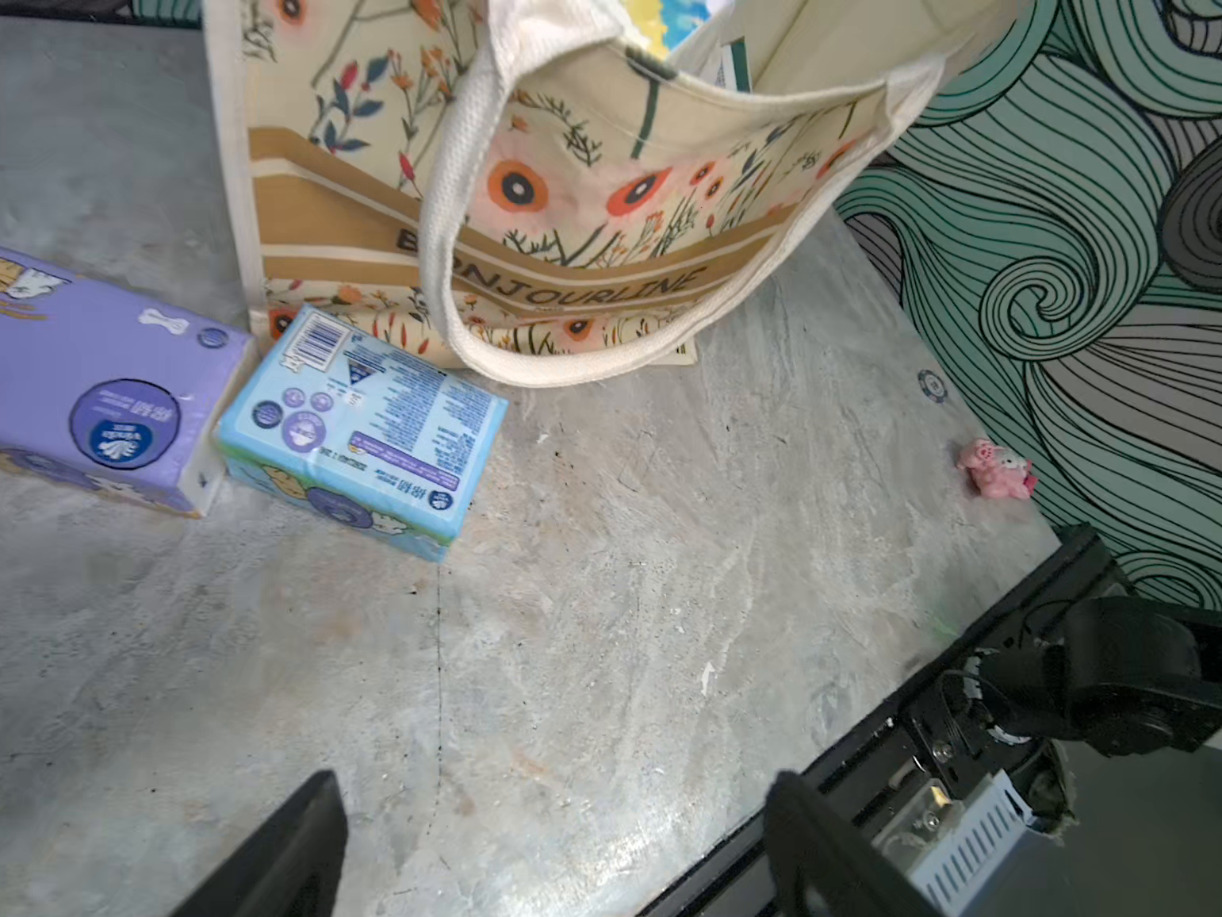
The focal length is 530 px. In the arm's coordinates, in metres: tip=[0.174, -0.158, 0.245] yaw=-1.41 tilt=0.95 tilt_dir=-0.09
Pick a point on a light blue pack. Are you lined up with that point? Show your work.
Light blue pack: pixel (350, 427)
Where the gripper would land, going straight down: (419, 763)
Error right in the image ≈ -0.060 m
Error up in the image ≈ 0.163 m
Image right, in the arm's axes = (cos(yaw), sin(yaw)) = (cos(-1.41), sin(-1.41)) = (0.160, -0.987)
Image up, in the arm's axes = (-sin(yaw), cos(yaw)) = (0.987, 0.160)
Move = error right × image right + error up × image up = -0.060 × (0.160, -0.987) + 0.163 × (0.987, 0.160) = (0.151, 0.085) m
New position = tip + move = (0.174, -0.158) + (0.151, 0.085) = (0.325, -0.073) m
Distance to move = √(0.151² + 0.085²) = 0.173 m
Lined up (within 0.02 m)? 0.173 ≥ 0.02, so no
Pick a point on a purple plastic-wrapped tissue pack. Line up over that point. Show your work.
Purple plastic-wrapped tissue pack: pixel (44, 371)
Where the gripper would land, going straight down: (419, 763)
Error right in the image ≈ -0.206 m
Error up in the image ≈ 0.168 m
Image right, in the arm's axes = (cos(yaw), sin(yaw)) = (cos(-1.41), sin(-1.41)) = (0.160, -0.987)
Image up, in the arm's axes = (-sin(yaw), cos(yaw)) = (0.987, 0.160)
Move = error right × image right + error up × image up = -0.206 × (0.160, -0.987) + 0.168 × (0.987, 0.160) = (0.133, 0.230) m
New position = tip + move = (0.174, -0.158) + (0.133, 0.230) = (0.307, 0.072) m
Distance to move = √(0.133² + 0.230²) = 0.266 m
Already lined up (within 0.02 m)? 0.266 ≥ 0.02, so no
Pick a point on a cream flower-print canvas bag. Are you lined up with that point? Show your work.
Cream flower-print canvas bag: pixel (498, 183)
Where the gripper would land, going straight down: (419, 763)
Error right in the image ≈ -0.005 m (measured in the arm's xy plane; from this camera angle, the point appears right of the landing spot)
Error up in the image ≈ 0.226 m
Image right, in the arm's axes = (cos(yaw), sin(yaw)) = (cos(-1.41), sin(-1.41)) = (0.160, -0.987)
Image up, in the arm's axes = (-sin(yaw), cos(yaw)) = (0.987, 0.160)
Move = error right × image right + error up × image up = -0.005 × (0.160, -0.987) + 0.226 × (0.987, 0.160) = (0.222, 0.041) m
New position = tip + move = (0.174, -0.158) + (0.222, 0.041) = (0.396, -0.117) m
Distance to move = √(0.222² + 0.041²) = 0.226 m
Lined up (within 0.02 m)? 0.226 ≥ 0.02, so no
